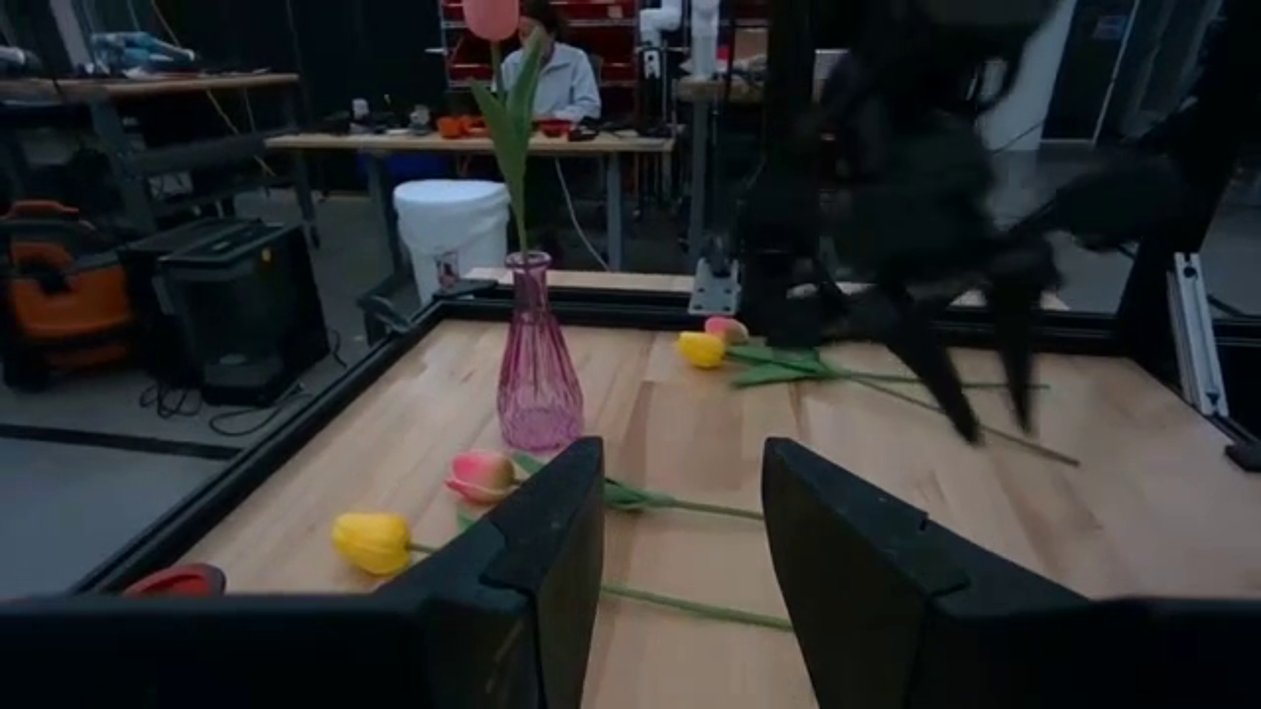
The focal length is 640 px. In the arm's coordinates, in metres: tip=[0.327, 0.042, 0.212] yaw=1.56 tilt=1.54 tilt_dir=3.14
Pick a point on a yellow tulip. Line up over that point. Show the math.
Yellow tulip: pixel (369, 534)
Going straight down, the gripper lands: below the image
Error right in the image ≈ -0.167 m
Error up in the image ≈ 0.212 m
Image right, in the arm's axes = (cos(yaw), sin(yaw)) = (cos(1.56), sin(1.56)) = (0.011, 1.000)
Image up, in the arm's axes = (-sin(yaw), cos(yaw)) = (-1.000, 0.011)
Move = error right · image right + error up · image up = -0.167 · (0.011, 1.000) + 0.212 · (-1.000, 0.011) = (-0.214, -0.165) m
New position = tip + move = (0.327, 0.042) + (-0.214, -0.165) = (0.113, -0.123) m
Length of the move = √((-0.214)² + (-0.165)²) = 0.270 m
Already lined up (within 0.02 m)? 0.270 ≥ 0.02, so no
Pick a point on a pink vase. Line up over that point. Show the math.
Pink vase: pixel (540, 392)
Going straight down, the gripper lands: below the image
Error right in the image ≈ -0.084 m
Error up in the image ≈ 0.346 m
Image right, in the arm's axes = (cos(yaw), sin(yaw)) = (cos(1.56), sin(1.56)) = (0.011, 1.000)
Image up, in the arm's axes = (-sin(yaw), cos(yaw)) = (-1.000, 0.011)
Move = error right · image right + error up · image up = -0.084 · (0.011, 1.000) + 0.346 · (-1.000, 0.011) = (-0.347, -0.080) m
New position = tip + move = (0.327, 0.042) + (-0.347, -0.080) = (-0.020, -0.038) m
Length of the move = √((-0.347)² + (-0.080)²) = 0.356 m
Already lined up (within 0.02 m)? 0.356 ≥ 0.02, so no
